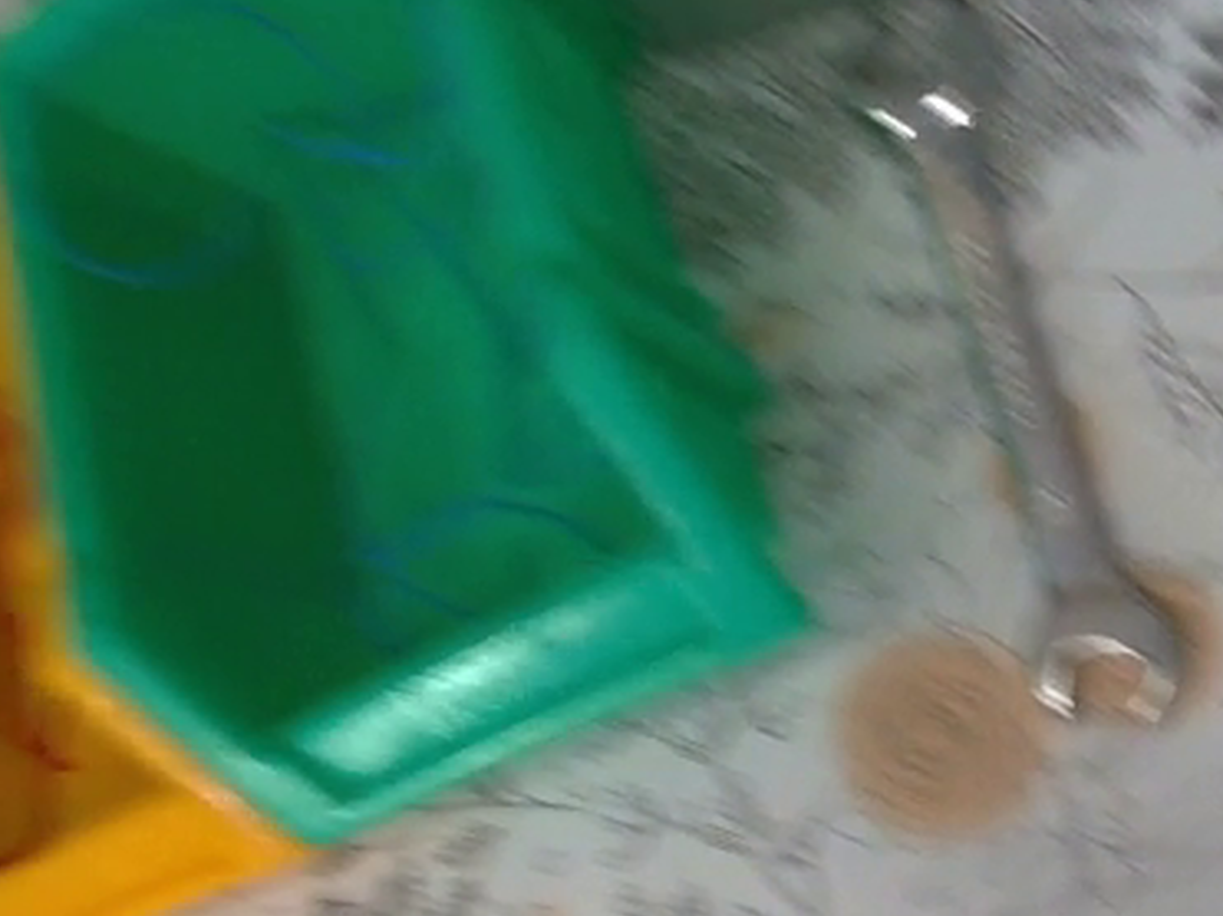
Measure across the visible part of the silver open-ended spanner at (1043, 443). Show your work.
Physical span ≈ 13.3 cm
Edges: (931, 69), (1125, 716)
Span in the image = √((1125 - 931)² + (716 - 69)²) = 675 px
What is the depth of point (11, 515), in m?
0.365
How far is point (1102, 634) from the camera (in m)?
0.225
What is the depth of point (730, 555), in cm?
21.5
